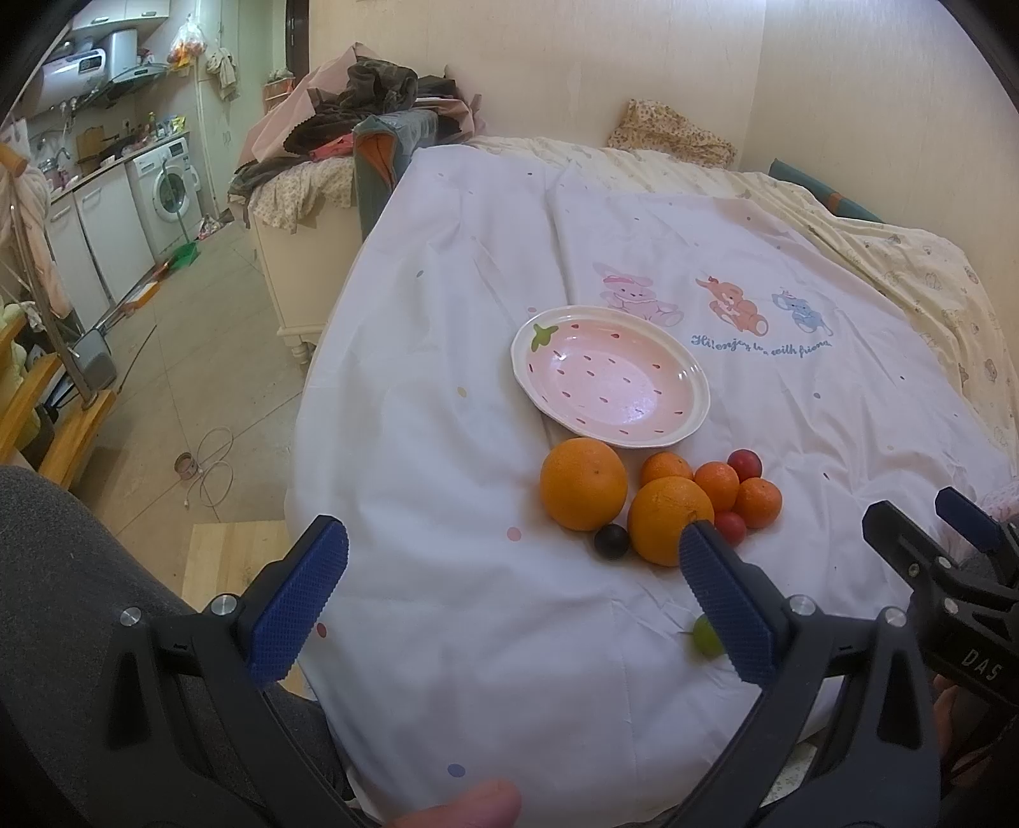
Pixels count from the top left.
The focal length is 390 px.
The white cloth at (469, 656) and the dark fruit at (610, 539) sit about 12 centimetres from each other.
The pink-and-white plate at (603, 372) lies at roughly 39 centimetres from the camera.
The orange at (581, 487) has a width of 6 centimetres.
